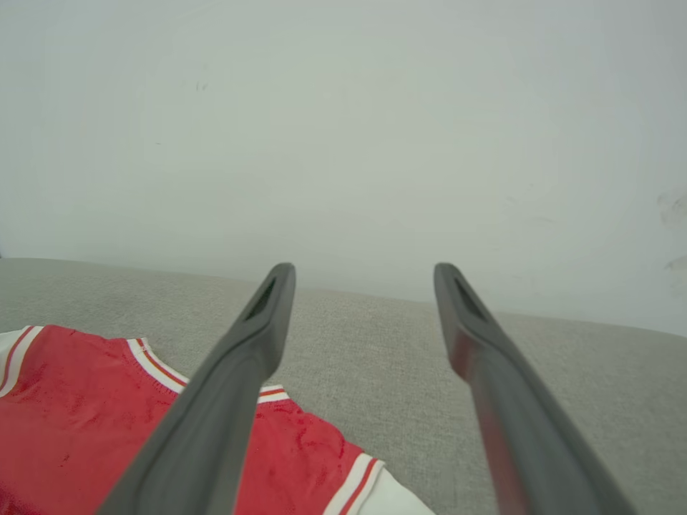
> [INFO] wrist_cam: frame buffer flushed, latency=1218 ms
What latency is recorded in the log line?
1218 ms
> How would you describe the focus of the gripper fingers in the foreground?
Blurred and out of focus
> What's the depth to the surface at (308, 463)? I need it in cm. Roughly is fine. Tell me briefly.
About 22 cm from the camera.
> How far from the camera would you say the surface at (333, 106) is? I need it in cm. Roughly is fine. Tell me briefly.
Roughly 52 cm from the viewpoint.
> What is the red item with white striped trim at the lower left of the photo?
It is a garment that resembles a shirt or jersey.
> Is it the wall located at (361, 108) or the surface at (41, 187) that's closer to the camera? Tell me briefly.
The wall located at (361, 108) is the nearer one.
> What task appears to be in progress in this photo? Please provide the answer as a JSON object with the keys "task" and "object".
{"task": "handling or folding clothing", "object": "red and white garment"}
